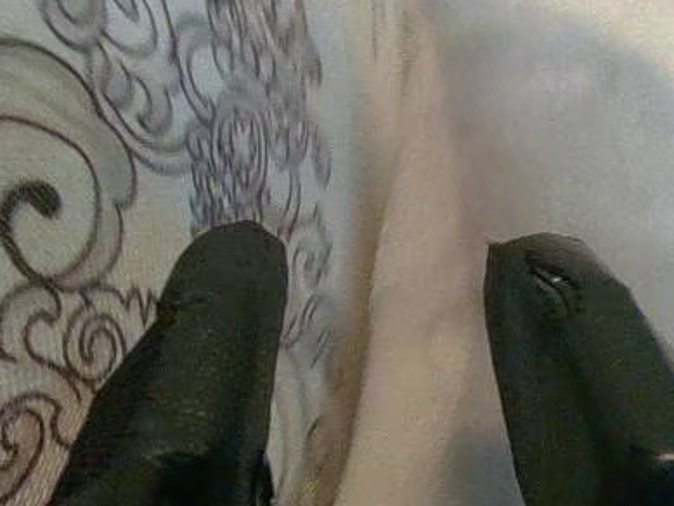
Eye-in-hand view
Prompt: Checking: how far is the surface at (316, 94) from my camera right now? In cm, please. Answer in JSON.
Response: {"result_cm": 20.0}

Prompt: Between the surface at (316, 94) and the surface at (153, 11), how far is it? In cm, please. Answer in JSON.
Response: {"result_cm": 7.3}

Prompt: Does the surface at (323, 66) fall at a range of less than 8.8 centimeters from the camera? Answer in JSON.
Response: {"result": false}

